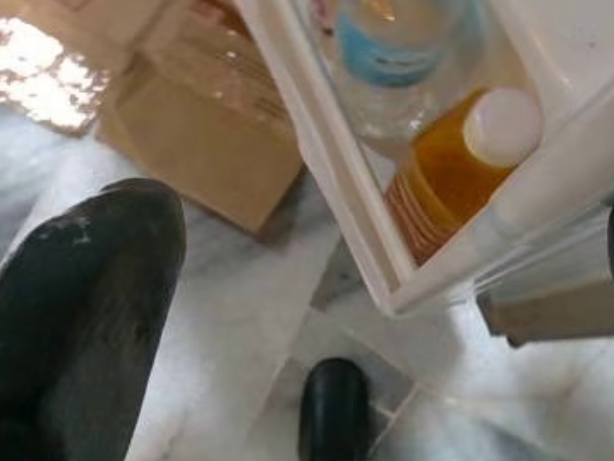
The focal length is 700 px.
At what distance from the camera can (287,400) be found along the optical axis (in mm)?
714

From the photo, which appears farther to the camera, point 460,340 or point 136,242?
point 460,340

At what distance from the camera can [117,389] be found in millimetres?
78

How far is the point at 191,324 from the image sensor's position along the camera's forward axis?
0.73m

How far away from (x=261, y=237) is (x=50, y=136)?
256mm

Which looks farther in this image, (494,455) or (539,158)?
(494,455)

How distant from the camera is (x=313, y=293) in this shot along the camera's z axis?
0.73 metres

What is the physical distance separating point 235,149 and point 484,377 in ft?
1.13

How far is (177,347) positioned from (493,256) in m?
0.63

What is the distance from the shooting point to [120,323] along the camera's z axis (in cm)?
7.6

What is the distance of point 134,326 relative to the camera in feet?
0.27

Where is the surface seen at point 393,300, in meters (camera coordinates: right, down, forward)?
(0.028, 0.023, 0.229)

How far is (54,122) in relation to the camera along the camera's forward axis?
30.32 inches

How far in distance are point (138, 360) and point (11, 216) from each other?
2.413 feet

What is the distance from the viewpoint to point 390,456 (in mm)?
697

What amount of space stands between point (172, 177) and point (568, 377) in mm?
448

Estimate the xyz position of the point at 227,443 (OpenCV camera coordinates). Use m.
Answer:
(-0.076, 0.205, 0.712)

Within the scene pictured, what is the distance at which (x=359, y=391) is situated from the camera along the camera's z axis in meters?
0.69

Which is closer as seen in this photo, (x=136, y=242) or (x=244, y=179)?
(x=136, y=242)

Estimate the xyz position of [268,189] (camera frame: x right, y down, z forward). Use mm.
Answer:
(-39, -43, 726)
